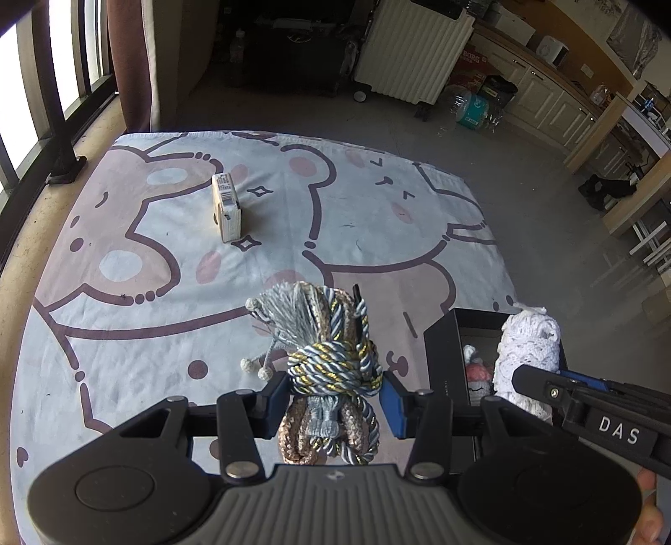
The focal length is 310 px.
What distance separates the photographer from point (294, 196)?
0.43m

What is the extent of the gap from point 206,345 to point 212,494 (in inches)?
10.72

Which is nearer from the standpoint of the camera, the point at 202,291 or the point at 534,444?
the point at 534,444

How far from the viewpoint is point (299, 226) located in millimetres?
406

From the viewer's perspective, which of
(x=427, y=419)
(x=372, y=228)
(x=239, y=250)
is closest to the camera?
(x=427, y=419)

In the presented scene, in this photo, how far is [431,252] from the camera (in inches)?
17.69

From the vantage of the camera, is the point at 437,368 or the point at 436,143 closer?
the point at 437,368

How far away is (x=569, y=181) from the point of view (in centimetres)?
139.6

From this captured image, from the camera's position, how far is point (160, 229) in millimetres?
352

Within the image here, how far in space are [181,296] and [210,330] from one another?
0.05m

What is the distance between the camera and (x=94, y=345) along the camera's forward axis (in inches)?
10.56

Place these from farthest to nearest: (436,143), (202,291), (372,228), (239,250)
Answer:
1. (436,143)
2. (372,228)
3. (239,250)
4. (202,291)

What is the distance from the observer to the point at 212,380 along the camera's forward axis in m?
0.29

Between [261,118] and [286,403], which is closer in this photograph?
[286,403]

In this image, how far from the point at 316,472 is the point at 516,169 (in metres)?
1.50

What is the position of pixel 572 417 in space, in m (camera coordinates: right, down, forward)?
(0.100, 0.046, 0.097)

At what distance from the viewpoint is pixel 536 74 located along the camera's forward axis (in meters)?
1.17

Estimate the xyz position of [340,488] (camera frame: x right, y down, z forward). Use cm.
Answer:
(0.1, 3.7, 5.5)

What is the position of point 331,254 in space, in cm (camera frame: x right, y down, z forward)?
(-0.3, -6.7, 39.7)

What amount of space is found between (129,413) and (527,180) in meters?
1.54

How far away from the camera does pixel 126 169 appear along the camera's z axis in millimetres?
386

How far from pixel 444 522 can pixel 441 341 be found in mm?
309

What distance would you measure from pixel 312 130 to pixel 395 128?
33.2 centimetres
